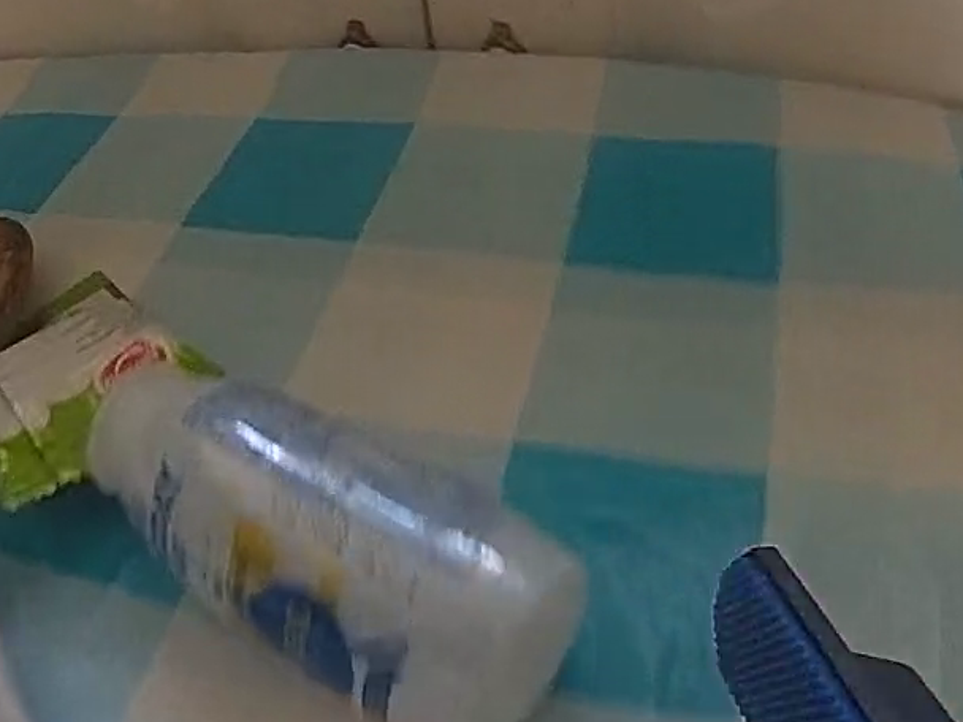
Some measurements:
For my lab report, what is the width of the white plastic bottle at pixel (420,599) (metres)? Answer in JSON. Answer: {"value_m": 0.038}
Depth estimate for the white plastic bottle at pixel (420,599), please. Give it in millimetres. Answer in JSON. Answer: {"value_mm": 140}
